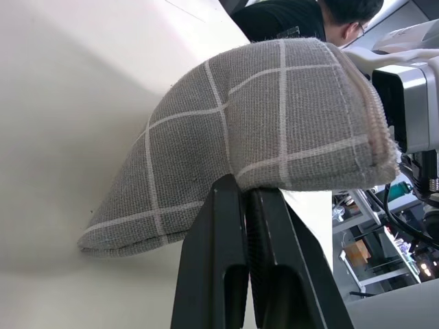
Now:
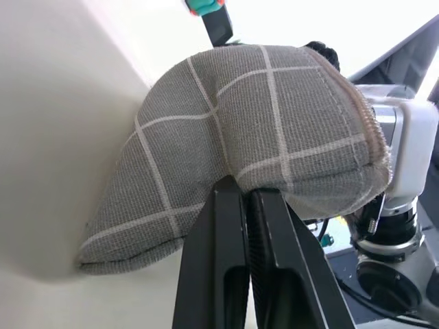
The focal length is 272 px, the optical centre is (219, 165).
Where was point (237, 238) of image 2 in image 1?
on the gripper
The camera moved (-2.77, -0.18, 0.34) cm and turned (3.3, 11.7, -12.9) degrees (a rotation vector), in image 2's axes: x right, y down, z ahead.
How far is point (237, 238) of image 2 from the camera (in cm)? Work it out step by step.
Match in image 1: it moves with the camera, so can't triangulate
Depth ≈ 6.3 cm
